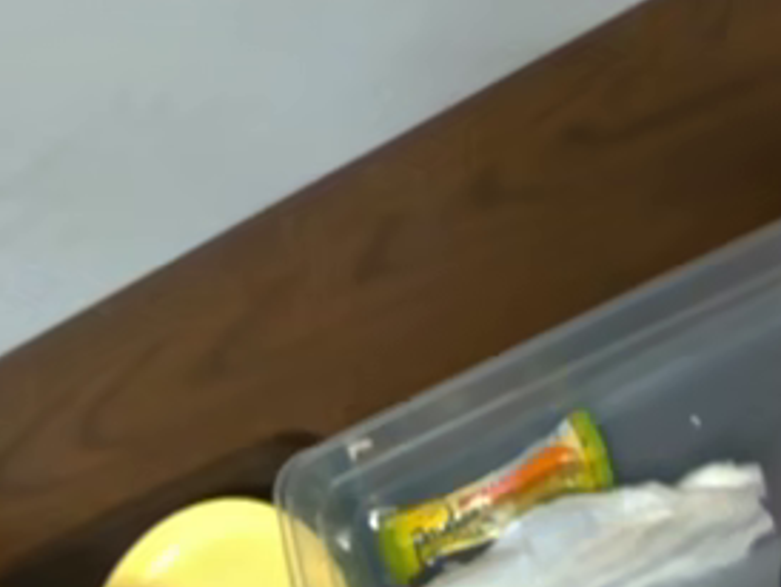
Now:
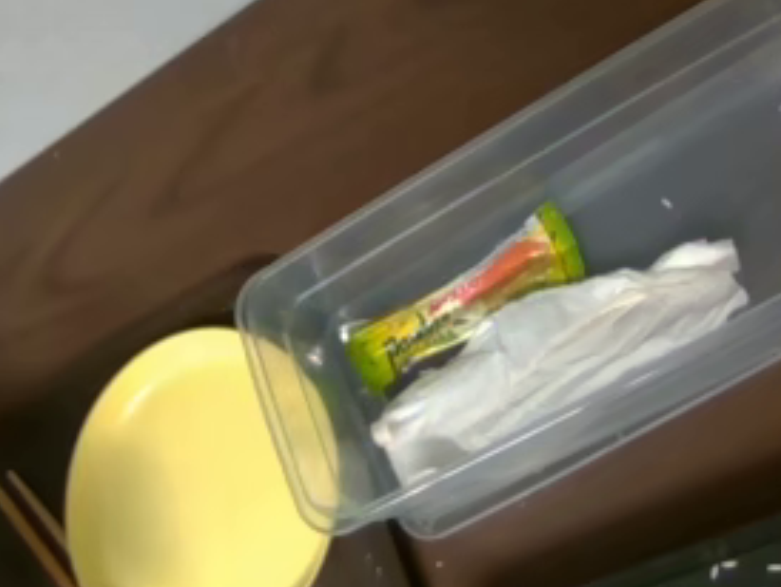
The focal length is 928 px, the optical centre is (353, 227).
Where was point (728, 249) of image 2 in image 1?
[754, 473]
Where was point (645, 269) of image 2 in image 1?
[673, 485]
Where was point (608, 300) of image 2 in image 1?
[635, 513]
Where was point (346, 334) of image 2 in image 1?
[375, 521]
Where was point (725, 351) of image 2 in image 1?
[748, 579]
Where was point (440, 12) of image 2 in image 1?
[486, 215]
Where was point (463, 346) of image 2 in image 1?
[490, 544]
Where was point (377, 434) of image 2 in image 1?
out of view
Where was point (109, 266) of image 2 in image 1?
[146, 425]
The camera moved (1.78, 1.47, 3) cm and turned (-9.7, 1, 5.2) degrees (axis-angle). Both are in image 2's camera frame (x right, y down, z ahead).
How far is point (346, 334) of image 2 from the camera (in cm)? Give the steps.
In image 1: (375, 521)
Lens distortion: small
With the camera's turn undone = (375, 521) rotated by (9.7, -1, -5.2) degrees = (377, 353)
Disparity in x = 377 − 346 = 31 px
Pixels from centre = 377 − 353 = 24 px
Depth = (focal length × move right − pixels from centre × move ahead) / disparity = (928 × 1.78 − 24 × 3) / 31 = (1651.84 − 72) / 31 = 1579.84 / 31 = 51.0 cm
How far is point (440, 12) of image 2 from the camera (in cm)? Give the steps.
In image 1: (486, 215)
Lens distortion: small
With the camera's turn undone = (486, 215) rotated by (9.7, -1, -5.2) degrees = (463, 45)
Disparity in y = 45 − 12 = 33 px
Pixels from centre = 45 − 227 = -182 px
Depth = (focal length × move down − pixels from centre × move ahead) / disparity = (928 × 1.47 − (-182) × 3) / 33 = (1364.16 − (-546)) / 33 = 1910.16 / 33 = 57.9 cm
